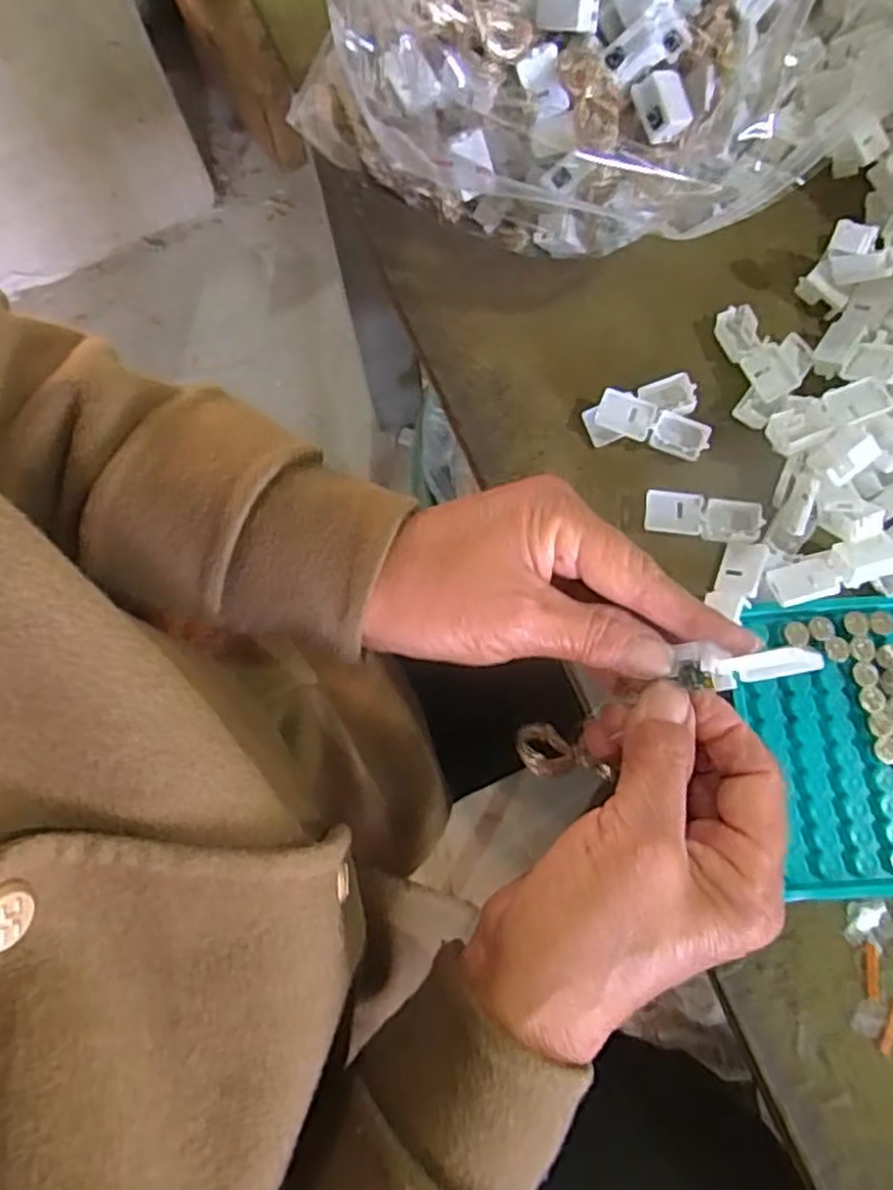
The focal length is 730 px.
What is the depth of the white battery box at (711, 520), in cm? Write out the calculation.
Endpoints: (644, 509), (763, 527)
Physical size ≈ 5.7 cm
Apparent size = √((763 - 644)² + (527 - 509)²) = 120 px
Distance from the camera = focal length × physical size / apparent size = 730 × 5.7 / 120 = 34.7 cm
